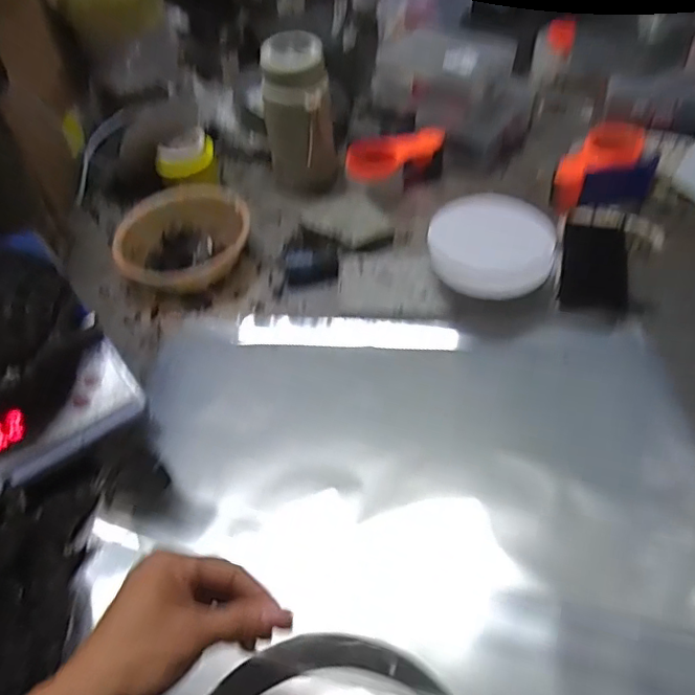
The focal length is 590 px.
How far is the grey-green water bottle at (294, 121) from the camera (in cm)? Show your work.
Edge pixels: (287, 31), (308, 193)
Real size ≈ 24.1 cm
Size in pixels = sqrt((308 - 287)^2 + (193 - 31)^2) = 163 px
Distance = focal length * real size / size in pixels = 590 * 24.1 / 163 = 87.2 cm
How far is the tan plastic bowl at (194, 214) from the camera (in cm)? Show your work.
Edge pixels: (113, 238), (248, 238)
Real size ≈ 18.9 cm
Size in pixels = 248 - 113 = 135 px
Distance = focal length * real size / size in pixels = 590 * 18.9 / 135 = 82.6 cm
